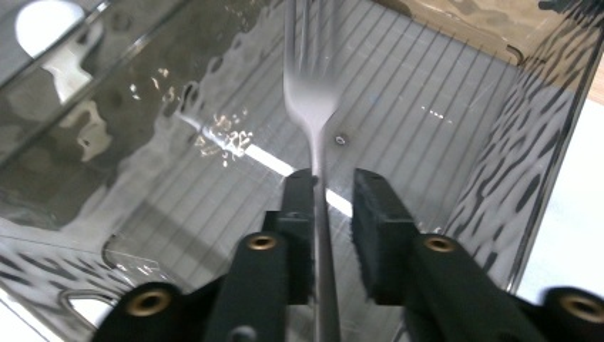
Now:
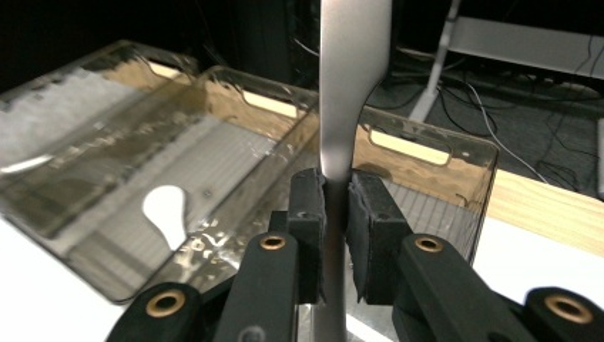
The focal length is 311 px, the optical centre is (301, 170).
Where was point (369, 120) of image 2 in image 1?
out of view
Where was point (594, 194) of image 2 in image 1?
out of view
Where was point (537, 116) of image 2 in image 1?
out of view
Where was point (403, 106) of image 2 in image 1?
out of view
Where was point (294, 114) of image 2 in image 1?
out of view
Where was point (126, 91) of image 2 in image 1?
out of view
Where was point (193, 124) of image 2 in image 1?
out of view
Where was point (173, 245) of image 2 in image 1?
[70, 99]
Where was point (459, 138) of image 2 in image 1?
out of view
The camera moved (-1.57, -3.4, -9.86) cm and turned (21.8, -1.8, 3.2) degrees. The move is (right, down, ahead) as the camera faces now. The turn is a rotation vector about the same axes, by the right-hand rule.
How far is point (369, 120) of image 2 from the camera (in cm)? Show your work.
In image 1: out of view, so can't triangulate
Depth: about 31.7 cm
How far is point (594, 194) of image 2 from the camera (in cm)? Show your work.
In image 1: out of view, so can't triangulate
Depth: about 113.0 cm
